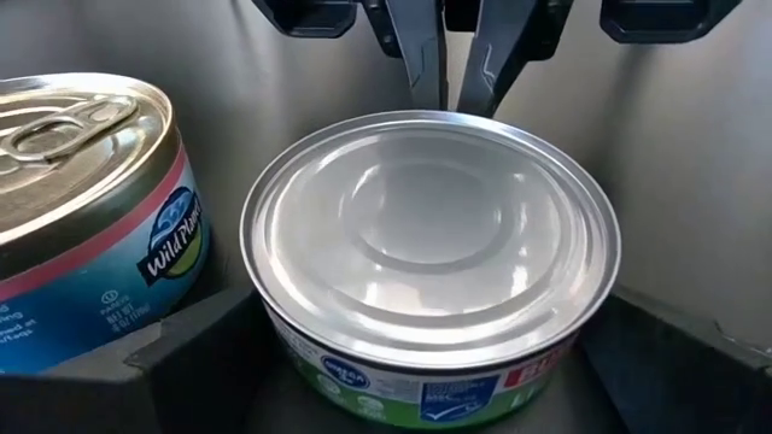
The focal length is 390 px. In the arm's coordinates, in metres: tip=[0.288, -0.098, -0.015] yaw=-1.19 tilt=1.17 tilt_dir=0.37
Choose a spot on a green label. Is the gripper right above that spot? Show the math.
Green label: at (411, 402)
Spot straight below the gripper: (425, 288)
Offset right in the picture ~ -0.006 m
Offset up in the picture ~ -0.036 m
Picture right, in the arm's axes = (cos(yaw), sin(yaw)) = (cos(-1.19), sin(-1.19)) = (0.372, -0.928)
Picture up, in the arm's axes = (-sin(yaw), cos(yaw)) = (0.928, 0.372)
Move = offset right * picture right + offset up * picture up = -0.006 * (0.372, -0.928) + (-0.036) * (0.928, 0.372) = (-0.036, -0.008) m
Target = tip + move = (0.288, -0.098) + (-0.036, -0.008) = (0.252, -0.106) m
Distance to move = sqrt((-0.036)**2 + (-0.008)**2) = 0.037 m
Lined up (within 0.02 m)? 0.037 >= 0.02, so no
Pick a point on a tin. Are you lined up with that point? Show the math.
Tin: at (430, 229)
Spot straight below the gripper: (425, 288)
Offset right in the picture ~ -0.001 m
Offset up in the picture ~ -0.005 m (as if seen from straight overhead; perspective puts the point's pixel above the landing spot)
Picture right, in the arm's axes = (cos(yaw), sin(yaw)) = (cos(-1.19), sin(-1.19)) = (0.372, -0.928)
Picture up, in the arm's axes = (-sin(yaw), cos(yaw)) = (0.928, 0.372)
Move = offset right * picture right + offset up * picture up = -0.001 * (0.372, -0.928) + (-0.005) * (0.928, 0.372) = (-0.005, -0.001) m
Target = tip + move = (0.288, -0.098) + (-0.005, -0.001) = (0.283, -0.099) m
Distance to move = sqrt((-0.005)**2 + (-0.001)**2) = 0.005 m
Lined up (within 0.02 m)? 0.005 < 0.02, so yes
